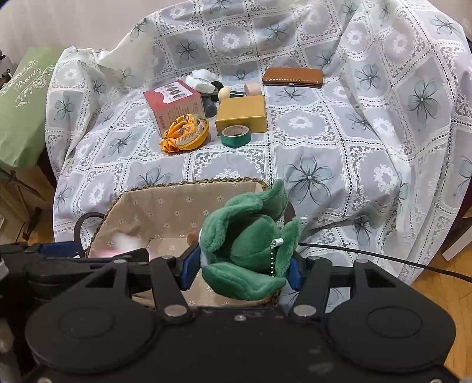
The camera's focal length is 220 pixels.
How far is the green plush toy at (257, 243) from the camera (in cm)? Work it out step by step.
Actual size ≈ 6.3 cm
Edges: (202, 265), (300, 227)
Size in the image = √((300 - 202)² + (265 - 227)²) = 105 px
Distance = focal length × actual size / size in the image = 220 × 6.3 / 105 = 13.2 cm
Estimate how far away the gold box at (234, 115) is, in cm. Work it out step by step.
Actual size ≈ 8.4 cm
Edges: (216, 117), (265, 113)
Size in the image = √((265 - 216)² + (117 - 113)²) = 49 px
Distance = focal length × actual size / size in the image = 220 × 8.4 / 49 = 37.7 cm
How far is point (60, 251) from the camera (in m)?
0.171
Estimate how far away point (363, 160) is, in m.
0.292
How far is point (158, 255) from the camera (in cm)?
33.0
